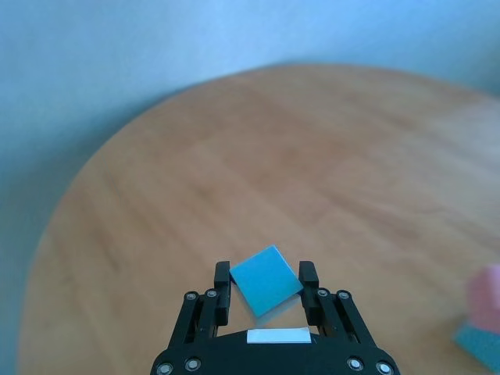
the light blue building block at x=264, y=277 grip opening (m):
0.03
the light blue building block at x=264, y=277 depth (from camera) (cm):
17
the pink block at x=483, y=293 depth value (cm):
19
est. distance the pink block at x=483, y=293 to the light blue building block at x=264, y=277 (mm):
136
